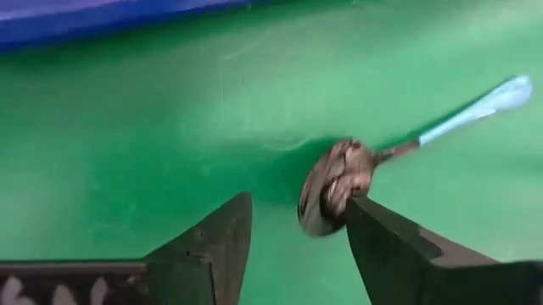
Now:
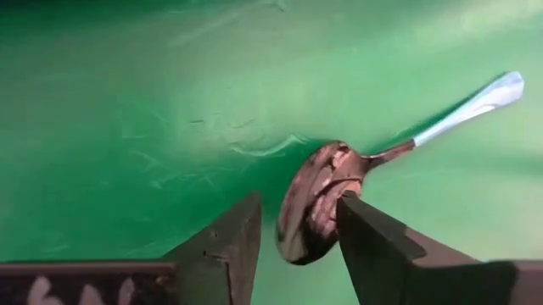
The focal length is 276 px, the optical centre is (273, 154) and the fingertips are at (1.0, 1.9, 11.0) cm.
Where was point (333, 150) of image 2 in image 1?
[345, 147]
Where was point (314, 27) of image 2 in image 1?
[331, 43]
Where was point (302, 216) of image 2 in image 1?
[319, 195]
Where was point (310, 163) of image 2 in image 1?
[325, 155]
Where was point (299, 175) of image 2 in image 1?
[316, 165]
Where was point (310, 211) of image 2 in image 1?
[326, 191]
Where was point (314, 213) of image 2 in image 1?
[329, 193]
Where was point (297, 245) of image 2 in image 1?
[315, 219]
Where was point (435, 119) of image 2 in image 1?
[440, 120]
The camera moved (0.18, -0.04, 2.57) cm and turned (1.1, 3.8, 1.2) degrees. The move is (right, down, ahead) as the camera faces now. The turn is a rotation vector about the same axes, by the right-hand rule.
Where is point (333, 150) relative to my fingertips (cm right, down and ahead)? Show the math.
Match in image 1: (345, 147)
Lens distortion: small
Corrected for the turn = (345, 147) rotated by (-1.1, -3.8, -1.2) degrees = (326, 151)
Parallax in x = 326 − 333 = -7 px, too small to triangulate
Depth ≈ 11.4 cm
Right of the camera = (x − centre x) × depth ÷ focal length = (333 − 273) × 11.4 ÷ 276 = 2.5 cm
Down from the camera = (y − centre y) × depth ÷ focal length = (150 − 154) × 11.4 ÷ 276 = -0.2 cm
From the fingertips = (right, down, depth) − fingertips = (2.5, -0.2, 11.4) − (1.0, 1.9, 11.0) = (1.5, -2.1, 0.4) cm
Between the fingers? no
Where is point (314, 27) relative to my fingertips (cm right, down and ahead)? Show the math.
Match in image 1: (331, 43)
Lens distortion: small
Corrected for the turn = (331, 43) rotated by (-1.1, -3.8, -1.2) degrees = (310, 49)
Parallax in y = 49 − 27 = 22 px
Pixels from centre = 49 − 154 = -105 px
Depth = (focal length × move down − pixels from centre × move ahead) ÷ parallax = (276 × (-0.04) − (-105) × 2.57) ÷ 22 = (-11.04 − (-269.85)) ÷ 22 = 258.81 ÷ 22 = 11.8 cm
Right of the camera = (x − centre x) × depth ÷ focal length = (314 − 273) × 11.8 ÷ 276 = 1.8 cm
Down from the camera = (y − centre y) × depth ÷ focal length = (27 − 154) × 11.8 ÷ 276 = -5.4 cm
From the fingertips = (right, down, depth) − fingertips = (1.8, -5.4, 11.8) − (1.0, 1.9, 11.0) = (0.8, -7.3, 0.8) cm
Between the fingers? no
